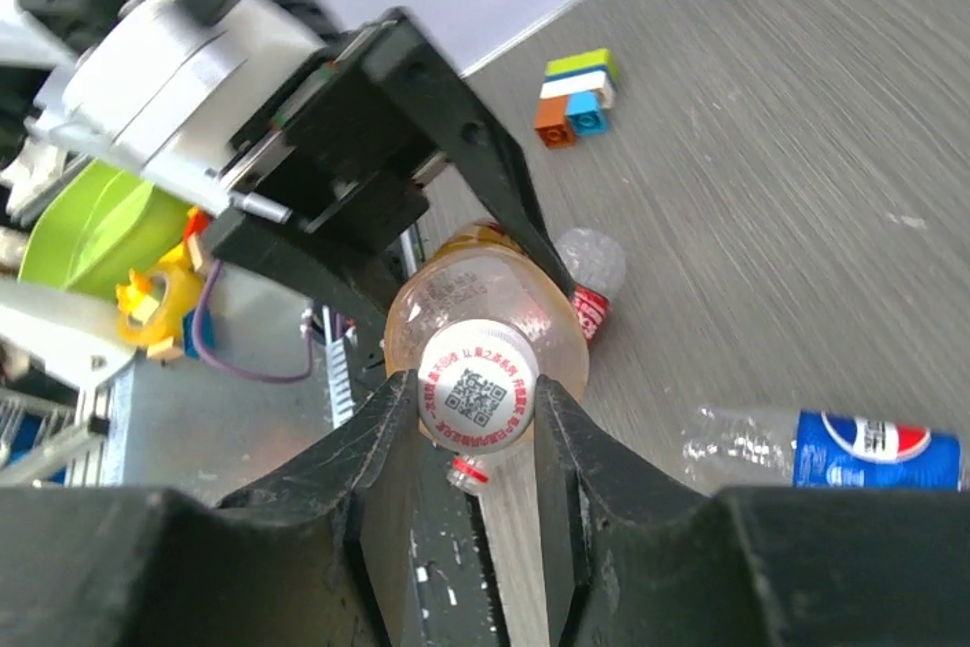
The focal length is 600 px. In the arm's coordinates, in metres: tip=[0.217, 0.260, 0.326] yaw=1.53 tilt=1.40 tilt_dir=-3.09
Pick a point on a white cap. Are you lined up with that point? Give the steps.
White cap: at (479, 364)
Where the gripper would land, going straight down: (476, 385)
Gap right in the image ≈ 0.008 m
Gap up in the image ≈ -0.001 m
Image right, in the arm's axes = (cos(yaw), sin(yaw)) = (cos(1.53), sin(1.53)) = (0.041, 0.999)
Image up, in the arm's axes = (-sin(yaw), cos(yaw)) = (-0.999, 0.041)
Move = gap right × image right + gap up × image up = 0.008 × (0.041, 0.999) + (-0.001) × (-0.999, 0.041) = (0.001, 0.008) m
Target = tip + move = (0.217, 0.260) + (0.001, 0.008) = (0.218, 0.268) m
Length of the move = √(0.001² + 0.008²) = 0.008 m
Lined up (within 0.02 m)? 0.008 < 0.02, so yes
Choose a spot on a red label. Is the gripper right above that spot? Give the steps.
Red label: at (596, 310)
Where the gripper would land, going straight down: (476, 385)
Gap right in the image ≈ -0.050 m (as if seen from straight overhead; perspective puts the point's pixel right of the landing spot)
Gap up in the image ≈ 0.171 m
Image right, in the arm's axes = (cos(yaw), sin(yaw)) = (cos(1.53), sin(1.53)) = (0.041, 0.999)
Image up, in the arm's axes = (-sin(yaw), cos(yaw)) = (-0.999, 0.041)
Move = gap right × image right + gap up × image up = -0.050 × (0.041, 0.999) + 0.171 × (-0.999, 0.041) = (-0.173, -0.043) m
Target = tip + move = (0.217, 0.260) + (-0.173, -0.043) = (0.044, 0.217) m
Length of the move = √((-0.173)² + (-0.043)²) = 0.178 m
Lined up (within 0.02 m)? 0.178 ≥ 0.02, so no
